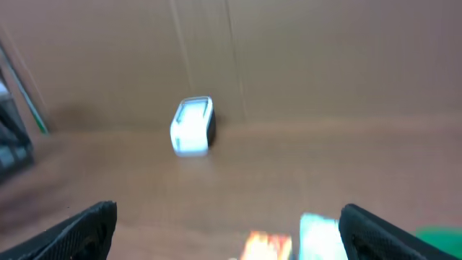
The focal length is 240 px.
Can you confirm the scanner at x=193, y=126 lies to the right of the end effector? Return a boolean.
false
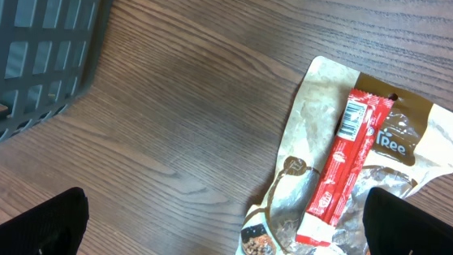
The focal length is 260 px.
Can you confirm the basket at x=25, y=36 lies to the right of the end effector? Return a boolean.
false
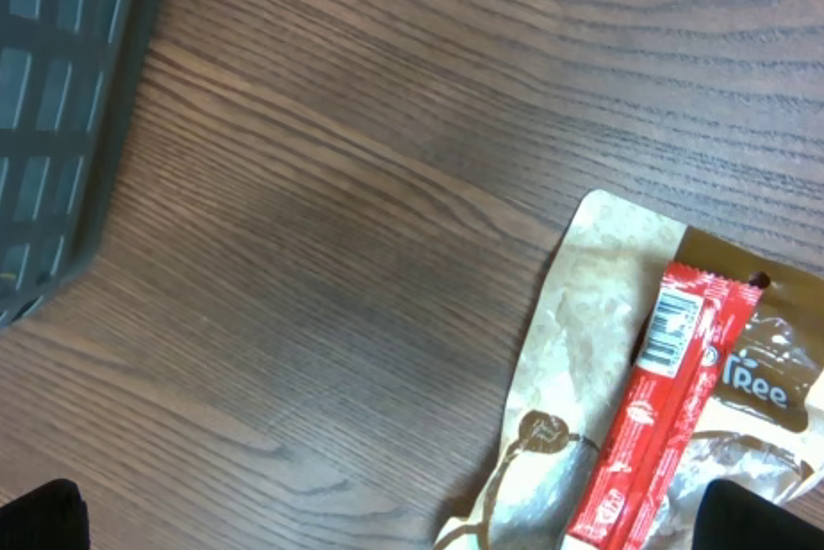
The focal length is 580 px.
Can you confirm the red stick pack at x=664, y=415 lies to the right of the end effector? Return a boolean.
true
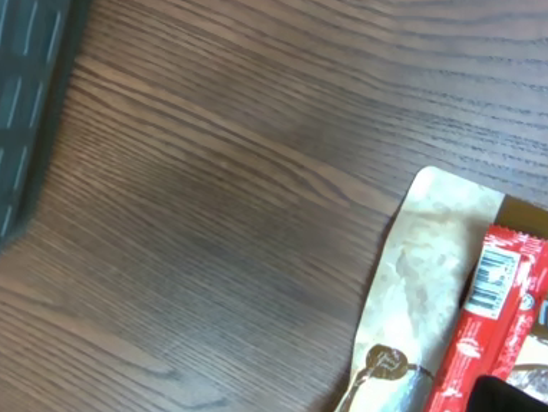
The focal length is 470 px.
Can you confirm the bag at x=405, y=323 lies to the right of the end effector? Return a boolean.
true
